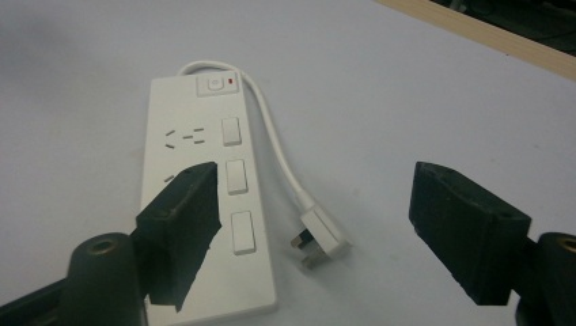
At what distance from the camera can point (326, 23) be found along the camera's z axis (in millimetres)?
375

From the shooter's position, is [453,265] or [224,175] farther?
[224,175]

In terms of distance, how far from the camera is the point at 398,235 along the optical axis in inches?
9.00

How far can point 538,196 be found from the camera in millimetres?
251

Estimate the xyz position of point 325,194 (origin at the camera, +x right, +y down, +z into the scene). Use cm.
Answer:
(3.1, 2.7, 24.6)

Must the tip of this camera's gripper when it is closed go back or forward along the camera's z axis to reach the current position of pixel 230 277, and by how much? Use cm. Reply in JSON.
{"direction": "forward", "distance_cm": 7.4}

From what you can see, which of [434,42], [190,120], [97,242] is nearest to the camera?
[97,242]

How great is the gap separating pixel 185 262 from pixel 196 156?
16.8 centimetres

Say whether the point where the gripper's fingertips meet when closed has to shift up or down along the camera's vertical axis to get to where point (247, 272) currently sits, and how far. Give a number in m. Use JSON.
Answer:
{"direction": "down", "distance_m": 0.064}

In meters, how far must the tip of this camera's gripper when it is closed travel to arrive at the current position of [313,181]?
0.140

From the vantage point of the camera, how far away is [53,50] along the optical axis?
330mm

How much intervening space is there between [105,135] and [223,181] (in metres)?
0.136

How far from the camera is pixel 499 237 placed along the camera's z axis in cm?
6.6

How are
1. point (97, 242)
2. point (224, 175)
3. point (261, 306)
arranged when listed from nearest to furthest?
point (97, 242), point (261, 306), point (224, 175)

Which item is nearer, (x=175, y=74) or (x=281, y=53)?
(x=175, y=74)

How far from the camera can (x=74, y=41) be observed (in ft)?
1.120

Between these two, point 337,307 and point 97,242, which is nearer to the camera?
point 97,242

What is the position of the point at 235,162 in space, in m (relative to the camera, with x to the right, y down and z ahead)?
(-0.040, 0.000, 0.230)

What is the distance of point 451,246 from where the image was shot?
0.259 ft

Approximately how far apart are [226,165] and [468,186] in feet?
0.585

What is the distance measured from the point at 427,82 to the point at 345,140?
0.422ft

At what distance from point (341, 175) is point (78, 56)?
31.8 cm

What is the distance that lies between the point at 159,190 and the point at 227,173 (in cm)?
5.1

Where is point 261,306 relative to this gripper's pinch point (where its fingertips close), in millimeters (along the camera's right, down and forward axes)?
(-25, 81, 67)

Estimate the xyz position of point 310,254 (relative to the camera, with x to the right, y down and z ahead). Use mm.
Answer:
(16, 64, 206)

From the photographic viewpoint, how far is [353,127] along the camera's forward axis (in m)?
0.286

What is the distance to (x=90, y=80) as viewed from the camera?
30.8 centimetres
